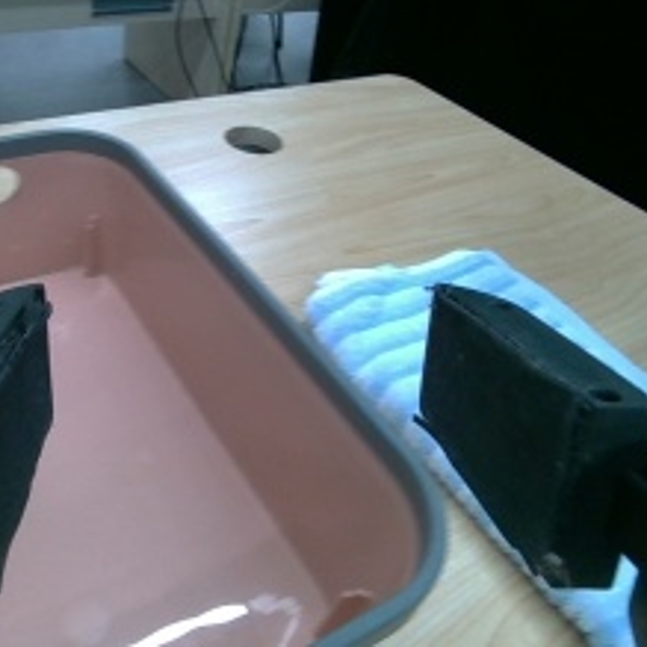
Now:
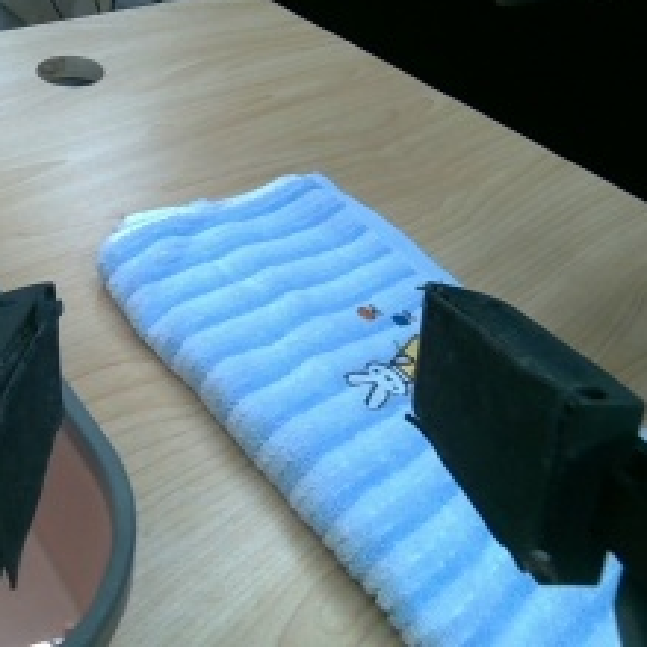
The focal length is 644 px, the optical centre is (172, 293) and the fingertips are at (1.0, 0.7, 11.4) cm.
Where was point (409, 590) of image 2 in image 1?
[612, 616]
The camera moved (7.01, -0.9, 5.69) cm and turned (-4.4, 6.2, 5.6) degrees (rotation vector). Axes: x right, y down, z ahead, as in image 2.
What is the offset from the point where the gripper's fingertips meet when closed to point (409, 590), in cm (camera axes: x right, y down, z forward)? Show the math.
Match in image 1: (612, 616)
Lens distortion: small
Without the rotation = (612, 616) rotated by (4.4, -6.2, -5.6) degrees = (529, 502)
Shift in x = 529 - 409 = 120 px
Pixels from centre = 529 - 172 = 357 px
Depth = (focal length · move right - pixels from centre · move ahead) / shift = (644 · 7.01 - 357 · 5.69) / 120 = (4514.44 - 2031.33) / 120 = 2483.11 / 120 = 20.7 cm
Right of the camera ≈ 7.7 cm
Down from the camera ≈ 9.7 cm
From the fingertips = (right, down, depth) - fingertips = (7.7, 9.7, 20.7) - (1.0, 0.7, 11.4) = (6.7, 9.0, 9.3) cm
Between the fingers? no
